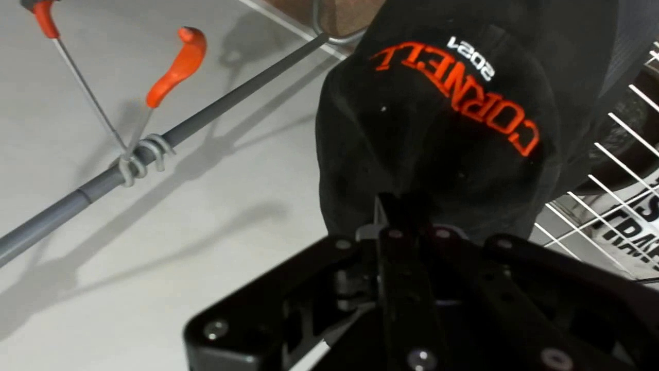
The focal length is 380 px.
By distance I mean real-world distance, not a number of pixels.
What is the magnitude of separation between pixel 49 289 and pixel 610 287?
696mm

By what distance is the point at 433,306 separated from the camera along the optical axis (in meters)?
0.087

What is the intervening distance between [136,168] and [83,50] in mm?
566

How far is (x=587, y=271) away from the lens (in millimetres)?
107

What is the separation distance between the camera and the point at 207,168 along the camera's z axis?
0.843m

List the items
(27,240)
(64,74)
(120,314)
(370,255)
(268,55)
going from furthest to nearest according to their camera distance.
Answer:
(268,55) → (64,74) → (120,314) → (27,240) → (370,255)

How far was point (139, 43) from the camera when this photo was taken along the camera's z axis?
1.042 m

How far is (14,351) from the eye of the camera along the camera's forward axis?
19.90 inches

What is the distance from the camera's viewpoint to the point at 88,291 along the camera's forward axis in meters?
0.589

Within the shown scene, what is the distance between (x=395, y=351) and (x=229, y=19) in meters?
1.443

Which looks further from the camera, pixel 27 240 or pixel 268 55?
pixel 268 55

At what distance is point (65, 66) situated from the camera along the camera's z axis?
877 mm

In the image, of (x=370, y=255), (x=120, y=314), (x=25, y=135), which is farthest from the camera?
(x=25, y=135)

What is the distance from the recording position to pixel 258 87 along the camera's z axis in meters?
0.874

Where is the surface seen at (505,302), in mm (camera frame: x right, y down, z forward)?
(40, 27, 87)

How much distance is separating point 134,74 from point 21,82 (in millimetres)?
229

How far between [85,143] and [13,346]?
0.402m

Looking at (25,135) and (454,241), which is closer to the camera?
(454,241)

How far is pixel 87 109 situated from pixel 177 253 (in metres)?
0.405

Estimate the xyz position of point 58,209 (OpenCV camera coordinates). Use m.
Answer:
(-0.365, 0.031, 0.504)

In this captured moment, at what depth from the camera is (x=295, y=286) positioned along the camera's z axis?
0.327 feet

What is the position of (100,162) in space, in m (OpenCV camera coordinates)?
(-0.459, -0.048, 0.749)

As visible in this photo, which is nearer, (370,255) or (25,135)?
(370,255)
